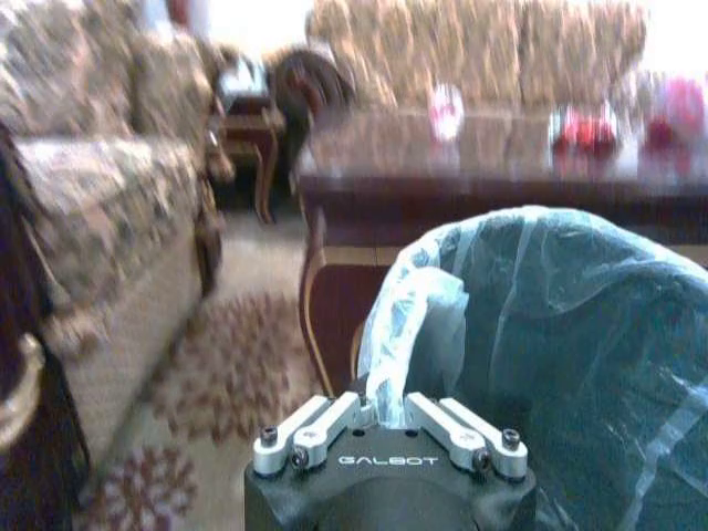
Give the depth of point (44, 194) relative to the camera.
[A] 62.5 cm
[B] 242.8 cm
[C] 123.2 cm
A
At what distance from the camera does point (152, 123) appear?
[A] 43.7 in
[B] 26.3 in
A
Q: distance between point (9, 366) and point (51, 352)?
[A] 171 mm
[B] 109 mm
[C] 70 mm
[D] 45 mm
C
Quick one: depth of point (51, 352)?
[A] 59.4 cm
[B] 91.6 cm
A
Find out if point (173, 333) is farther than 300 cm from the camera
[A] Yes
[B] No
B
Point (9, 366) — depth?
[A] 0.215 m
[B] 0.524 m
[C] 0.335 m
B
